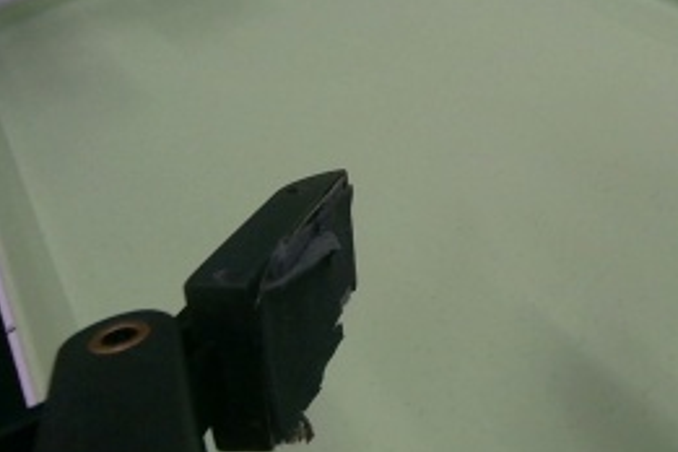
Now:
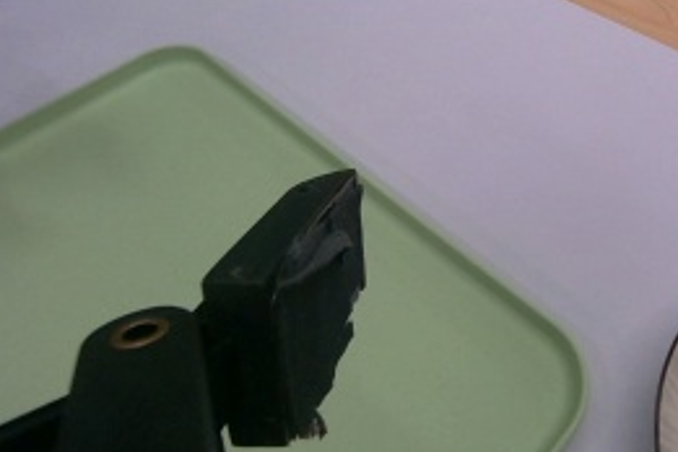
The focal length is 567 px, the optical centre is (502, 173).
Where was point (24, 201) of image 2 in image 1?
out of view
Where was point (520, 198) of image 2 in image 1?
out of view
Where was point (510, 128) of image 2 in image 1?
out of view
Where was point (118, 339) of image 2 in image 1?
on the gripper
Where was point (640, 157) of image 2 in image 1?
out of view
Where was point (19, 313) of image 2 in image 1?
[223, 67]
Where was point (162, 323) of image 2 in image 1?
on the gripper
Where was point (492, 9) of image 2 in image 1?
out of view
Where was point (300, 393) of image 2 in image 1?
on the gripper
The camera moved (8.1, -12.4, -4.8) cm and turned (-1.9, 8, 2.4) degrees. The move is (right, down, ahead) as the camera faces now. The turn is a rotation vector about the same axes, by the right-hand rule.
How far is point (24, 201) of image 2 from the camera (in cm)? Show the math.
In image 1: out of view, so can't triangulate
Depth ≈ 33.2 cm
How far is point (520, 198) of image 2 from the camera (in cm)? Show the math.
In image 1: out of view, so can't triangulate
Depth ≈ 32.7 cm
